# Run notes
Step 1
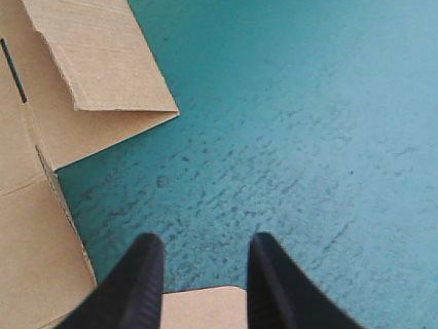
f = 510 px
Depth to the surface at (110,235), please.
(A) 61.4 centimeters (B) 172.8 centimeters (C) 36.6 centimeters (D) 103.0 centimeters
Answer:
(C)
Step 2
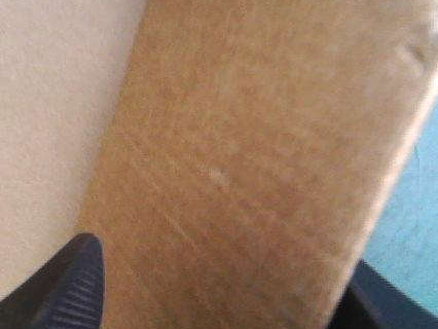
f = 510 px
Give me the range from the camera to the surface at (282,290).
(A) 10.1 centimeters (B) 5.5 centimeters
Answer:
(A)
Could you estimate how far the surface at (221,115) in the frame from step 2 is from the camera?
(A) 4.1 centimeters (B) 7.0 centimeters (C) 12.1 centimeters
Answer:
(C)
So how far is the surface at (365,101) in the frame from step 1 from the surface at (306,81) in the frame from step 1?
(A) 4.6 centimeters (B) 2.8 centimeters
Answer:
(A)
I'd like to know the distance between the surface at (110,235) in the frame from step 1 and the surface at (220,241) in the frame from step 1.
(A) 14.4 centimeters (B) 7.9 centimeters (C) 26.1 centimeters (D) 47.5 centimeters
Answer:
(B)
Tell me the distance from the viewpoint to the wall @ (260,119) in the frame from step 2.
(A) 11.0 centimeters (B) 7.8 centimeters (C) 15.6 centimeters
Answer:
(A)
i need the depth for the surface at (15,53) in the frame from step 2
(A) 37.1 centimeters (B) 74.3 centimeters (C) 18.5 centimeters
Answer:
(C)
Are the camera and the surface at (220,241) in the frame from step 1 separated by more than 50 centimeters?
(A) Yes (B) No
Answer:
(B)
